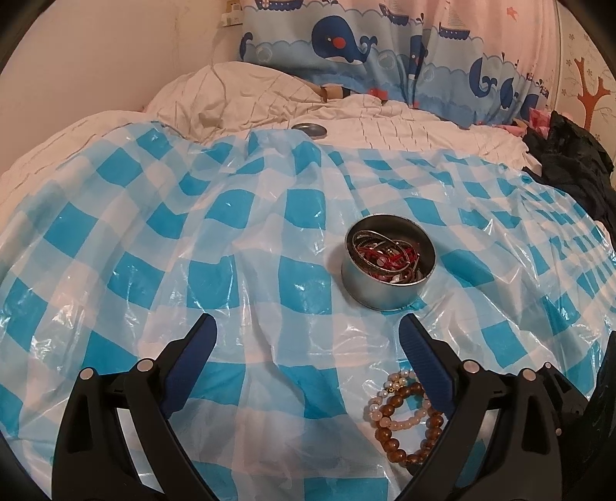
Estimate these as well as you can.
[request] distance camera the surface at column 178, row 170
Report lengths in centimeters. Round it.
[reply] 35 centimeters
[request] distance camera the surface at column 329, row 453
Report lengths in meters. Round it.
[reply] 0.12 meters
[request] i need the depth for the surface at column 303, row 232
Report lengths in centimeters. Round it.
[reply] 28 centimeters
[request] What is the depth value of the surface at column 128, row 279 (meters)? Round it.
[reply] 0.20 meters
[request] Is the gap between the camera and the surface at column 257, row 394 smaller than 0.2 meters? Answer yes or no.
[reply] yes
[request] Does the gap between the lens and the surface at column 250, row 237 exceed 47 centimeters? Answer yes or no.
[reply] no
